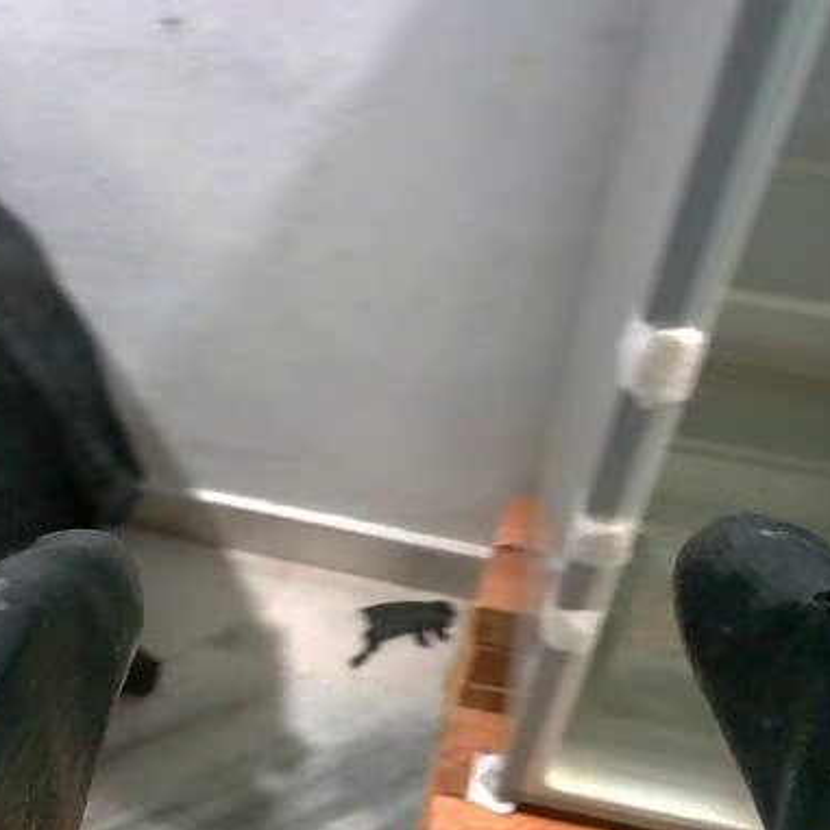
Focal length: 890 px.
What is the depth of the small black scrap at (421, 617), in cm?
115.5
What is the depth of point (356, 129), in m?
0.838
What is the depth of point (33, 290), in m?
0.731
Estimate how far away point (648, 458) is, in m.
0.471
